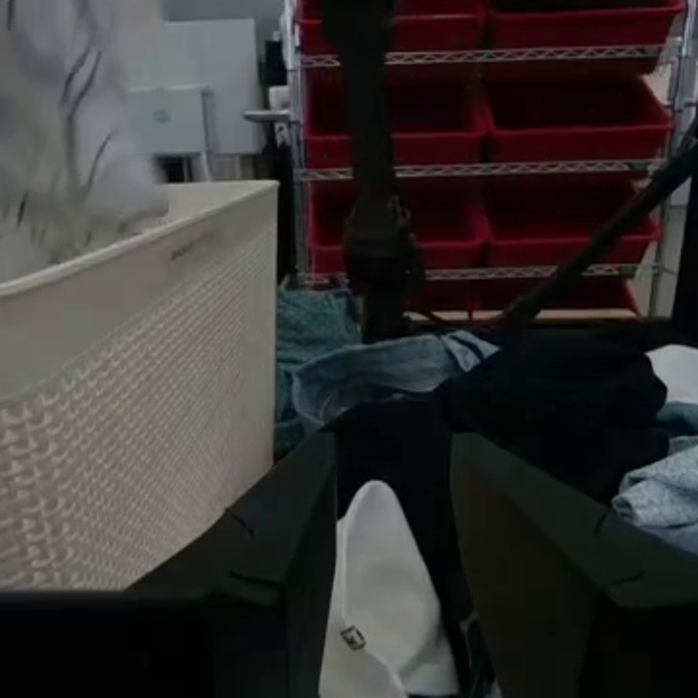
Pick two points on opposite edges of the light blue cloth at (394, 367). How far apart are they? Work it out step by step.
Real size ≈ 14.9 cm
Endpoints: (293, 401), (479, 339)
Apparent size = √((479 − 293)² + (401 − 339)²) = 196 px
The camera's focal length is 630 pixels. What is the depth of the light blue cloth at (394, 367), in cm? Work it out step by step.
Depth = focal length × real size ÷ apparent size = 630 × 14.9 ÷ 196 = 47.9 cm
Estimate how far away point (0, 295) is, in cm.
13.1
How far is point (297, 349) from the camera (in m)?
0.589
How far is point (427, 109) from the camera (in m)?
2.028
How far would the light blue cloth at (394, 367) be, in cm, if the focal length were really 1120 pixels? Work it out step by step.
Depth = focal length × real size ÷ apparent size = 1120 × 14.9 ÷ 196 = 85.1 cm
